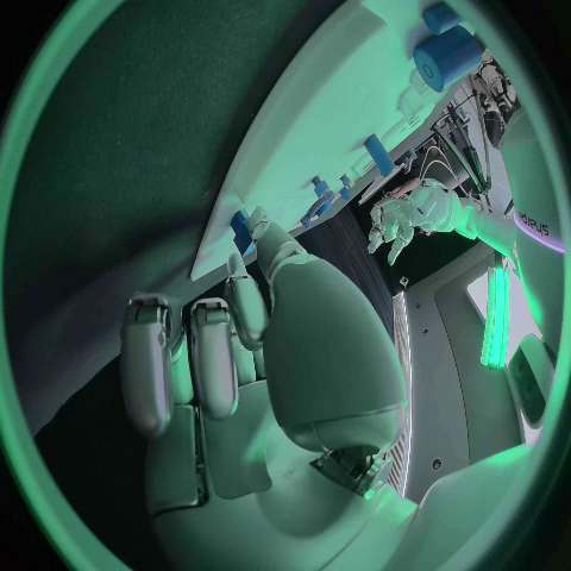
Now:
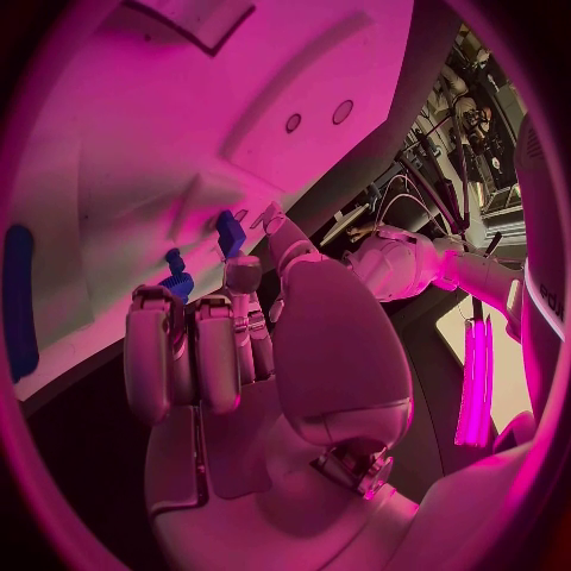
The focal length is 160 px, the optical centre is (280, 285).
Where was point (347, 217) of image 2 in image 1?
[384, 177]
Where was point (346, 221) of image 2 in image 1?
[383, 181]
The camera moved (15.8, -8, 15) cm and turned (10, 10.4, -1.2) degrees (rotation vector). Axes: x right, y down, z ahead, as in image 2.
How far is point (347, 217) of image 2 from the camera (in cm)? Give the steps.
In image 1: (384, 177)
Lens distortion: too large to triangulate
Depth by eye ≈ 140.8 cm
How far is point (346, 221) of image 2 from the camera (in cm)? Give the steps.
In image 1: (383, 181)
Lens distortion: too large to triangulate
Depth by eye ≈ 142.3 cm
